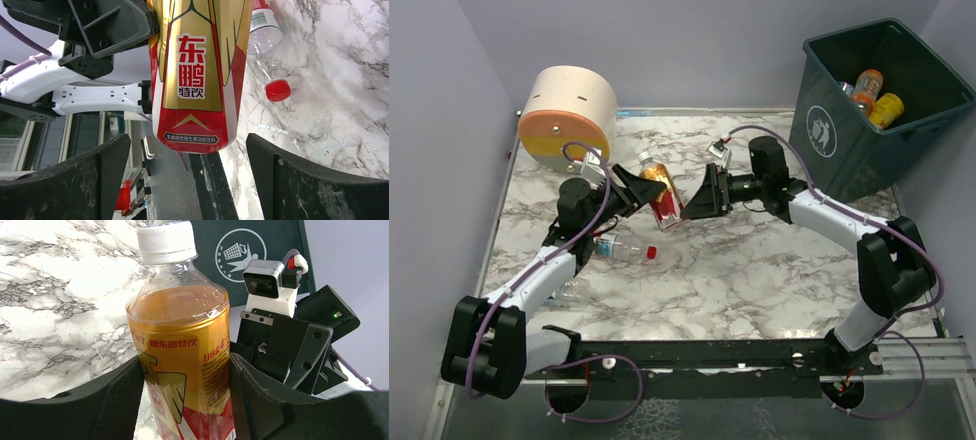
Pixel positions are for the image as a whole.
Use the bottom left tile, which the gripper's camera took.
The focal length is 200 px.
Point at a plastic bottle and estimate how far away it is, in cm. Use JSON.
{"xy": [184, 339], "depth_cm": 10.4}
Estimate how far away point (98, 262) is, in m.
0.351
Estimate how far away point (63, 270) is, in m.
0.292
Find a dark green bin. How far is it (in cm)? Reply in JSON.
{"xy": [275, 238], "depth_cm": 46.0}
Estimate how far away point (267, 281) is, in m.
0.224
